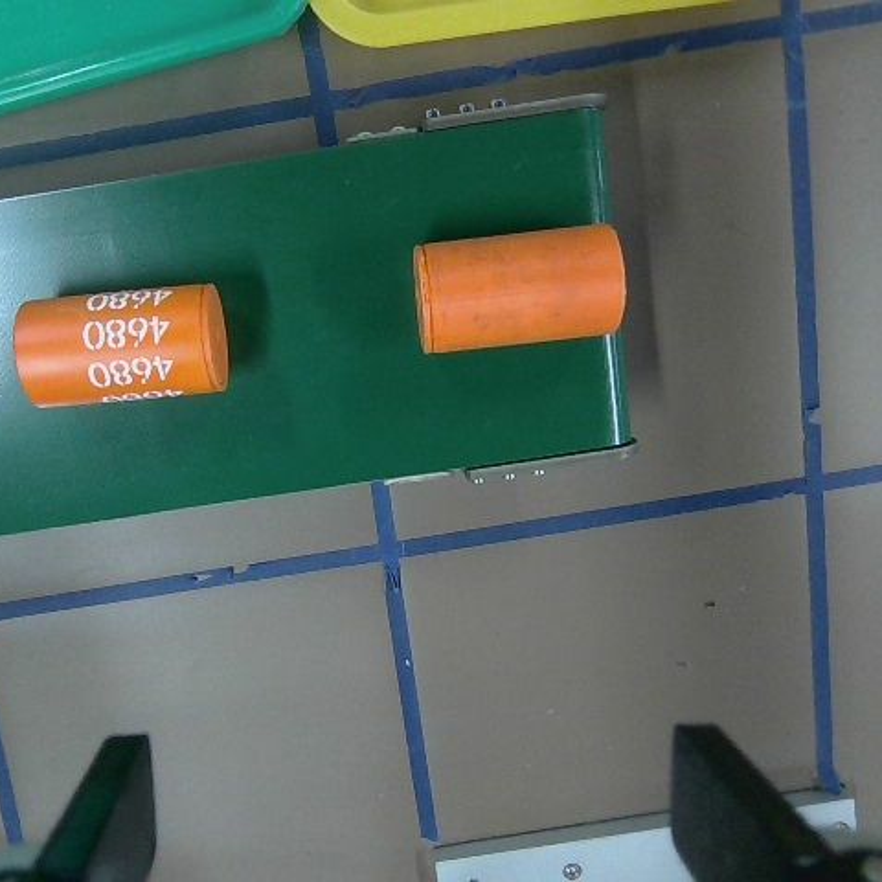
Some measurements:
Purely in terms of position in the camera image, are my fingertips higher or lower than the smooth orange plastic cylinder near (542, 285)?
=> lower
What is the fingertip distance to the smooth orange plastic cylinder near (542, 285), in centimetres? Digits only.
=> 23.3
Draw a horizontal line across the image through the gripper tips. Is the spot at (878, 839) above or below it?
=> below
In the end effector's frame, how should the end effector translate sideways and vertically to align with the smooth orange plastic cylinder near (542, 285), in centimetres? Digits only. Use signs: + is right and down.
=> [6.8, -9.9]
